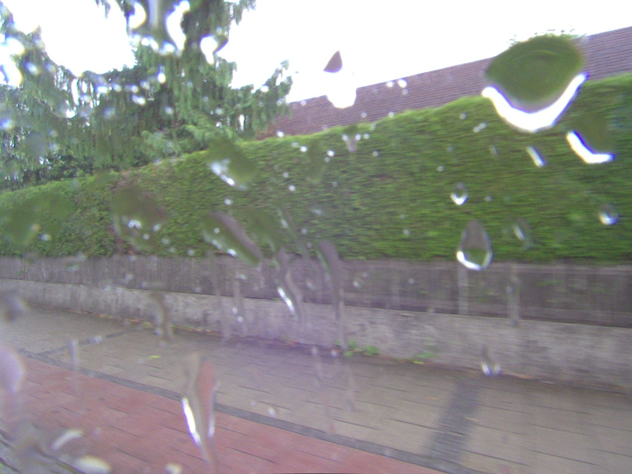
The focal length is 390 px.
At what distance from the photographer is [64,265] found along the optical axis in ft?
26.4

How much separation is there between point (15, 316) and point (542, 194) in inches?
339

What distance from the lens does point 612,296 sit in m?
3.39

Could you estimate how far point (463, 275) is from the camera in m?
3.91

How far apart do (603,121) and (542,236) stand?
1043 millimetres

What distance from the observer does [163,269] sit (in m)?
6.32

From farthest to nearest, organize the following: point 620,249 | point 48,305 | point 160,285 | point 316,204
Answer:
point 48,305 → point 160,285 → point 316,204 → point 620,249

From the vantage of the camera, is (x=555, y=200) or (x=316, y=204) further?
(x=316, y=204)

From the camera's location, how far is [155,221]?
632 centimetres

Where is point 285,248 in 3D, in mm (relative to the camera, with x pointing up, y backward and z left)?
(-143, -5041, 401)

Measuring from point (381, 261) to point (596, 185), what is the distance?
2.09m

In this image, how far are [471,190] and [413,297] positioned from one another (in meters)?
1.23

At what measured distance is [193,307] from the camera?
585cm

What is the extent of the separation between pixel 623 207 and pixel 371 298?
245 cm

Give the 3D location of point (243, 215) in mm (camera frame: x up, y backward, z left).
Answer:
(276, -5281, 994)

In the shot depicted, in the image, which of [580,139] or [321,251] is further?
[321,251]

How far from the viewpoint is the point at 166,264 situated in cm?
631

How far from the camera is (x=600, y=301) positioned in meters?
3.42

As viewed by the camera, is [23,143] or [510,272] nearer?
[510,272]

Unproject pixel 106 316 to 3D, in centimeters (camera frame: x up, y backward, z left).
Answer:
(-136, -684, 372)

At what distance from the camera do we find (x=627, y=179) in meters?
3.28

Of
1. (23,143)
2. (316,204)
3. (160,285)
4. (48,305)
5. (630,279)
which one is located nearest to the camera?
(630,279)

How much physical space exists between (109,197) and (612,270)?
7.24m
